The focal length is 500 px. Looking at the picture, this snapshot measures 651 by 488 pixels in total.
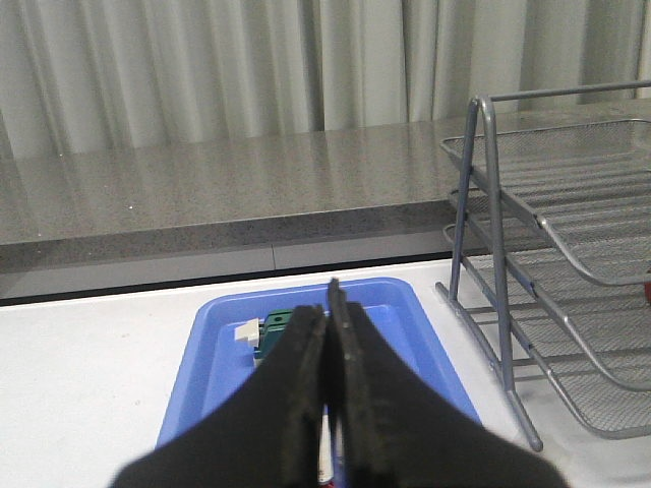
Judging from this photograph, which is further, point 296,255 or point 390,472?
point 296,255

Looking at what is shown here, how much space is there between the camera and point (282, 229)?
2.359ft

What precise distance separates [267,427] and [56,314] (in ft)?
2.373

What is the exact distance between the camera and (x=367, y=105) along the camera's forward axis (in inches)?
49.16

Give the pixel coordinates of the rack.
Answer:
(549, 264)

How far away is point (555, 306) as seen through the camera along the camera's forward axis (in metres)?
0.365

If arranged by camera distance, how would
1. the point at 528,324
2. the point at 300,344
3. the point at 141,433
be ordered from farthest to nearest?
1. the point at 528,324
2. the point at 141,433
3. the point at 300,344

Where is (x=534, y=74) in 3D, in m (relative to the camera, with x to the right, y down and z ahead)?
(0.536, -0.378, 1.295)

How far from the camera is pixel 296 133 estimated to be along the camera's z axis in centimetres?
129.0

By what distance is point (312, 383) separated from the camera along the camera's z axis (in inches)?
3.54

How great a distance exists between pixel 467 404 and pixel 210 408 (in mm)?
240

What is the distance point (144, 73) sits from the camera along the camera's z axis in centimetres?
122.4

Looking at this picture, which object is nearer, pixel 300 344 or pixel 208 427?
pixel 208 427

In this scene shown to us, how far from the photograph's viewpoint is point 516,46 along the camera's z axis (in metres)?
1.223

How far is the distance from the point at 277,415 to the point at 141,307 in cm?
66.4

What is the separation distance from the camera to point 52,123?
1.247 metres

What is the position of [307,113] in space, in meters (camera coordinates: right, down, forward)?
(-0.047, -0.273, 1.258)

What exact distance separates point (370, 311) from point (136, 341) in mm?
287
